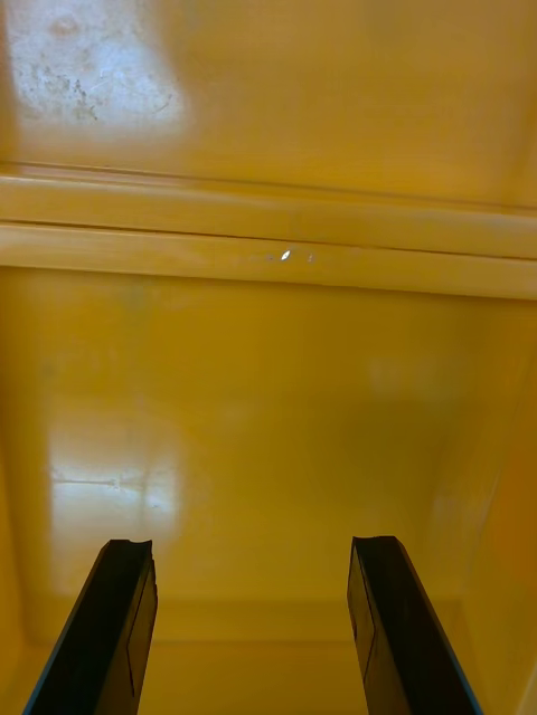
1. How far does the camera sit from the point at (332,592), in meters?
Maybe 0.300 m.
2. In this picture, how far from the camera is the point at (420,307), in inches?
Approximately 9.3 in.
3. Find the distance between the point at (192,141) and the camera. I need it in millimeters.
It's about 203 mm away.
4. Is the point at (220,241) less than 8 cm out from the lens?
Nope
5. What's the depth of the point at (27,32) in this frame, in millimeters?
I'd say 186 mm.
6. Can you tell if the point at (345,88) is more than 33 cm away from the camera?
Nope
